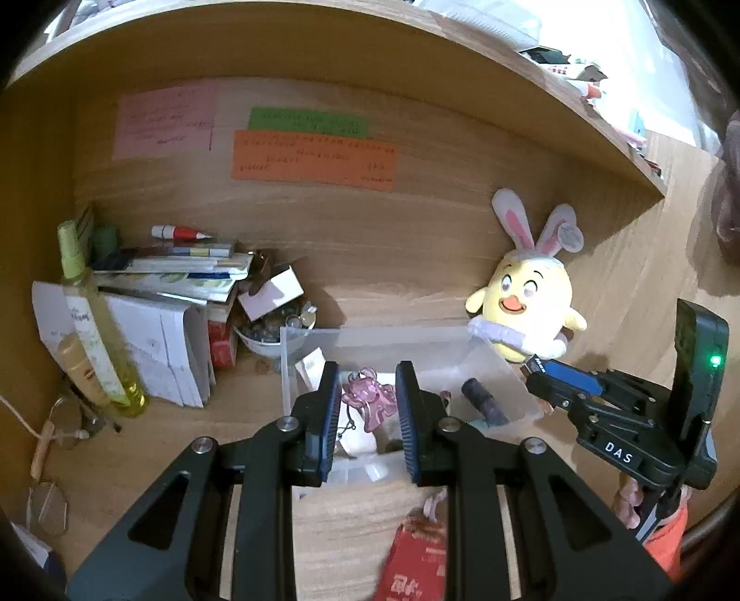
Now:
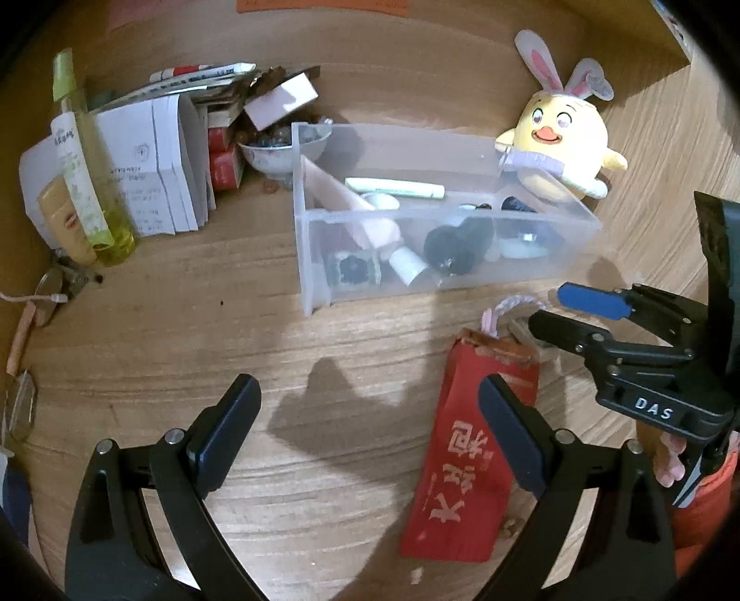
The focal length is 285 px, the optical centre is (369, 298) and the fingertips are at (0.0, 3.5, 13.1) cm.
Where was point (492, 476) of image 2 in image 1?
out of view
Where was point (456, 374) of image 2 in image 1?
[397, 551]
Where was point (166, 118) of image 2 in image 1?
[173, 328]
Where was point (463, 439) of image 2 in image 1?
[401, 584]
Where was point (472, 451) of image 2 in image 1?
[408, 591]
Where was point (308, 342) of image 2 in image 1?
[297, 520]
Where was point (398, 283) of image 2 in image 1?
[364, 479]
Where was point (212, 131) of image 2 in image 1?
[211, 322]
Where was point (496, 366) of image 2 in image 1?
[425, 544]
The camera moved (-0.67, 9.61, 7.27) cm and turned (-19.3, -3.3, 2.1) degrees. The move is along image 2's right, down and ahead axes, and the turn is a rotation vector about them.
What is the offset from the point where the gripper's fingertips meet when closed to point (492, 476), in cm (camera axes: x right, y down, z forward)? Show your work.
In image 1: out of view, so can't triangulate
Estimated depth ≈ 11.8 cm
Right of the camera ≈ 6.5 cm
Down from the camera ≈ 9.4 cm
Offset = (right, down, depth) - fingertips = (6.5, 9.4, 11.8) - (0.0, 3.5, 13.1) = (6.5, 5.9, -1.3) cm
Between the fingers? no
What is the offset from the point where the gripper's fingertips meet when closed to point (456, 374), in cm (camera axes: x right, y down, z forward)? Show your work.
In image 1: (397, 551)
Lens distortion: too large to triangulate
Estimated depth ≈ 14.3 cm
Right of the camera ≈ 4.6 cm
Down from the camera ≈ 4.0 cm
Offset = (right, down, depth) - fingertips = (4.6, 4.0, 14.3) - (0.0, 3.5, 13.1) = (4.6, 0.5, 1.2) cm
Between the fingers? maybe
